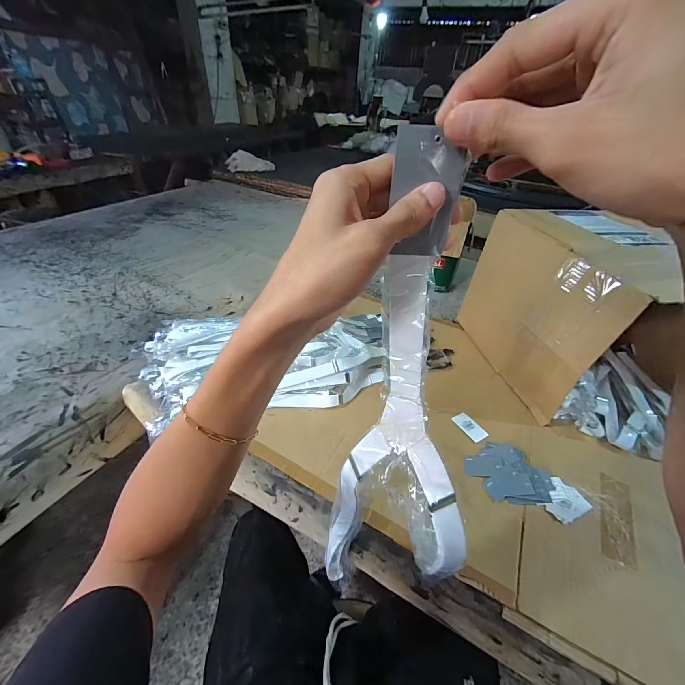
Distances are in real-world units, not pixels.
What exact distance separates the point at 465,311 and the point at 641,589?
642mm

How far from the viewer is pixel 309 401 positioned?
0.680m

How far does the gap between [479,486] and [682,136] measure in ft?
1.960

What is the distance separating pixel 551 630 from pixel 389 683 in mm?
236

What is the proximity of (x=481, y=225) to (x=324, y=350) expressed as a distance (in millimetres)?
756

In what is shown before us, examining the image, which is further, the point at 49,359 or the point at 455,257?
the point at 455,257

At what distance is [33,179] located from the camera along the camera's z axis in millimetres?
1998

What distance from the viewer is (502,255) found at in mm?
766

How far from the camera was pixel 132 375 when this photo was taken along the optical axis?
71.1cm

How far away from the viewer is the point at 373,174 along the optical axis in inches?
7.19

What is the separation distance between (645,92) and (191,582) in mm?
1452

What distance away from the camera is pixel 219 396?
0.670ft

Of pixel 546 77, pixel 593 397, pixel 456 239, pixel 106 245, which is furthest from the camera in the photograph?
pixel 106 245

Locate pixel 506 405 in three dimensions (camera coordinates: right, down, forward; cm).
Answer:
(38.1, 14.6, 72.9)

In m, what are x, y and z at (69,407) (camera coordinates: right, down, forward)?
(-0.556, 0.132, 0.641)

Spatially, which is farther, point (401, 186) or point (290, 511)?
point (290, 511)

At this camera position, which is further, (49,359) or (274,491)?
(49,359)

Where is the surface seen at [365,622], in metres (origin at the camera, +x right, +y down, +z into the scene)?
(0.040, 0.481, 0.540)

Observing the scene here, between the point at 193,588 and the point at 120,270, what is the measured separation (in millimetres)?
1117

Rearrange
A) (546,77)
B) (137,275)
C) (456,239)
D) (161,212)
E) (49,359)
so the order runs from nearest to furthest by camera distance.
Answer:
(546,77) → (49,359) → (456,239) → (137,275) → (161,212)

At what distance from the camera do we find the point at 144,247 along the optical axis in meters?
1.277

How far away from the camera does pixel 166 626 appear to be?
97.5 cm

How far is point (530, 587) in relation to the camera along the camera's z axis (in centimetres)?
46.3
